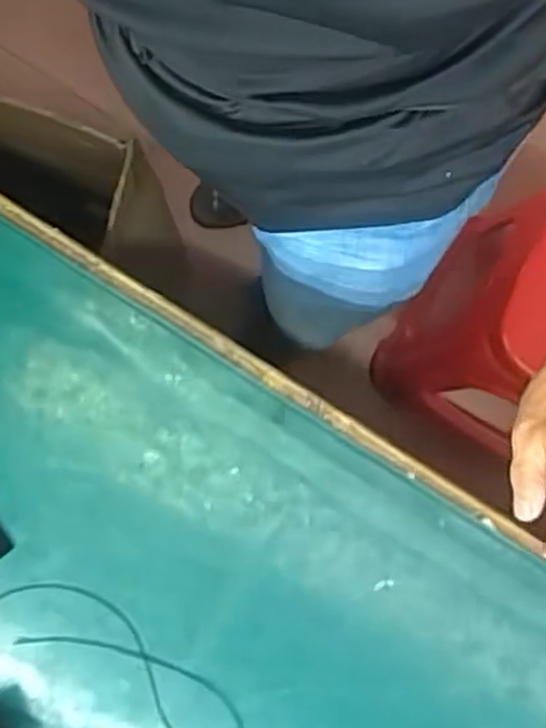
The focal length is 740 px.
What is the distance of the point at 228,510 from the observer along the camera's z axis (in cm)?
54.6

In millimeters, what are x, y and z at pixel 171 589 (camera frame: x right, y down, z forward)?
(-72, 155, 538)

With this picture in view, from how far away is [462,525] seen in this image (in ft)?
1.811

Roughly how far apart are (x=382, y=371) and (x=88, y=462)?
851 millimetres

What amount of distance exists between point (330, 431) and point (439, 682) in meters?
0.182

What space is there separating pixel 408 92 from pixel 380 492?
29.4 cm

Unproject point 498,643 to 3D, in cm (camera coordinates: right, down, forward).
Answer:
(15.3, 18.9, 54.6)

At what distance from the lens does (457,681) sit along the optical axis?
0.544m

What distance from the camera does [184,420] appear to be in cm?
54.8

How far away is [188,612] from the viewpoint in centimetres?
53.9

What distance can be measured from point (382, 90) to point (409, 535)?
322 millimetres

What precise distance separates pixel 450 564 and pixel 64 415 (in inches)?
11.64

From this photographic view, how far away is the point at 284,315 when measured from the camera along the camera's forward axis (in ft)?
2.770

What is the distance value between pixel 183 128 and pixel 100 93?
106.6 centimetres

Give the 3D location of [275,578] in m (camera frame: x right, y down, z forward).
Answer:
(0.001, 0.148, 0.545)

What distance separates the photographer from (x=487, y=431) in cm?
118.1

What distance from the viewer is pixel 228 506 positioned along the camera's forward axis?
1.791ft

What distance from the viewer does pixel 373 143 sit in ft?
1.408
